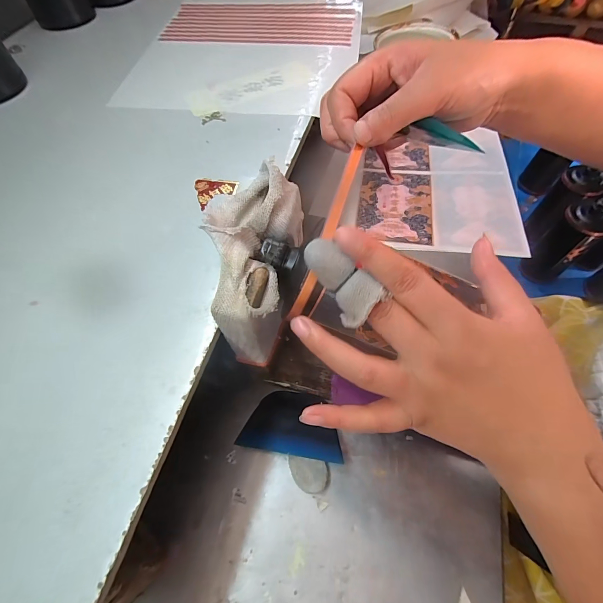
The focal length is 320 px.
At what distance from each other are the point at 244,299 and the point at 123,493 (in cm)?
12.4

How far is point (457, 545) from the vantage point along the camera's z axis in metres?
0.25

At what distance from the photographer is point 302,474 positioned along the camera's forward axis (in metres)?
0.27

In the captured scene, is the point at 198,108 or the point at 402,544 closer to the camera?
the point at 402,544

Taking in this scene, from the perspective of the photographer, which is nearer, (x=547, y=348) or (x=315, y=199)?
(x=547, y=348)

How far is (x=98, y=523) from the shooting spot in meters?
0.16

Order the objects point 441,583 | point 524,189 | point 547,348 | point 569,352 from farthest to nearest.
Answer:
1. point 524,189
2. point 569,352
3. point 441,583
4. point 547,348

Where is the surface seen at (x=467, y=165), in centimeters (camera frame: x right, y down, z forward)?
(23.2, -19.1, 46.0)

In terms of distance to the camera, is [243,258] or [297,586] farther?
[297,586]

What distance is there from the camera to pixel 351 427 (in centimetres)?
18.9

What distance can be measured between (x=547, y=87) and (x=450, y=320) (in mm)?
190

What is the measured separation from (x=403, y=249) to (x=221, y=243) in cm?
25.7

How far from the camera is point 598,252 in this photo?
2.301ft

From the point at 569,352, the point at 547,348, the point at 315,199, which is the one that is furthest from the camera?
the point at 315,199

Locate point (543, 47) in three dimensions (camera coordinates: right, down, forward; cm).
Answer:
(16.6, -17.5, 22.8)

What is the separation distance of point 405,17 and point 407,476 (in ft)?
2.41

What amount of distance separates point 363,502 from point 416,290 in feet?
0.63

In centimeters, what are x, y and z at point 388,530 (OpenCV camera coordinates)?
(6.8, 18.1, 25.6)

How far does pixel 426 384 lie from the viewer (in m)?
0.18

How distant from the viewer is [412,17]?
0.59 metres

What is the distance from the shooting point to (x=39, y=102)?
0.43 m

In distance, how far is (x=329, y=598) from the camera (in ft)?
0.77

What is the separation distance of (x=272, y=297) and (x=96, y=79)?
52.1 cm
